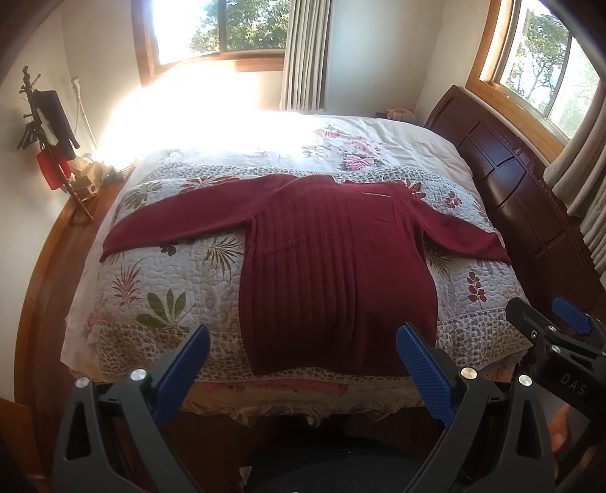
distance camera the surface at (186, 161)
approx. 1.049 meters
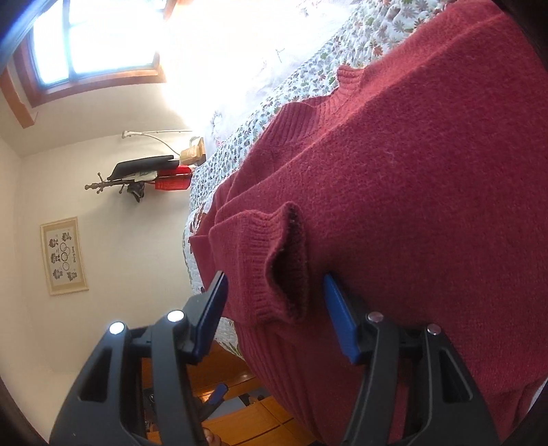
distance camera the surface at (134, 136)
approx. 2.171 meters
